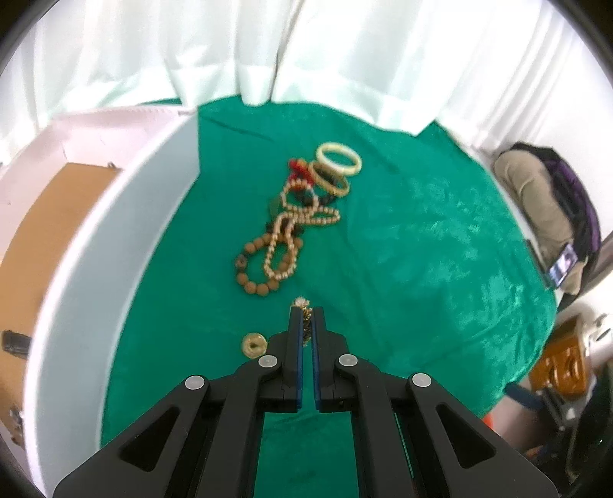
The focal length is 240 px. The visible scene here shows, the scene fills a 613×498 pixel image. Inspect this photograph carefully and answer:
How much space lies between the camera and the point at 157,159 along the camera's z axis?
6.80 inches

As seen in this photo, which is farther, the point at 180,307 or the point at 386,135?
the point at 386,135

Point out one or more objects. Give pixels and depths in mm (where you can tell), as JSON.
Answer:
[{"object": "round gold disc", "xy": [253, 344], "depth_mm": 191}, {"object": "gold bangle", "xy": [329, 180]}, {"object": "brown bead bracelet", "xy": [253, 276]}, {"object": "cream bangle", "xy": [339, 159]}, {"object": "pearl-like bead strand", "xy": [293, 251]}]

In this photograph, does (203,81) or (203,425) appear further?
(203,81)

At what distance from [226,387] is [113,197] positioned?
0.505 ft

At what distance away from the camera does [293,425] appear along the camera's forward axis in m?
0.155

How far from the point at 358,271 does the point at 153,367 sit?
0.757 ft

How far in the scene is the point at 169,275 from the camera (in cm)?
20.6

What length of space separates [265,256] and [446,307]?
23.3 cm

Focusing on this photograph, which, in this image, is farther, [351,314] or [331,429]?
[351,314]

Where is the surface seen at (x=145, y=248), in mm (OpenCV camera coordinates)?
(-159, -5, 196)

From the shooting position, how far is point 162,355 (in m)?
0.164

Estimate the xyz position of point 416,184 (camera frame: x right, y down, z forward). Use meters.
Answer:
(0.204, -0.126, 0.384)

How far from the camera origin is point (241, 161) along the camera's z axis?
1.038ft

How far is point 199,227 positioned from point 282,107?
1.154ft

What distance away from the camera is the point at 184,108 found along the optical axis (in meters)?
0.199

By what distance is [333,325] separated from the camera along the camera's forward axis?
21.8 centimetres

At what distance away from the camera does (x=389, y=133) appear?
0.491 meters
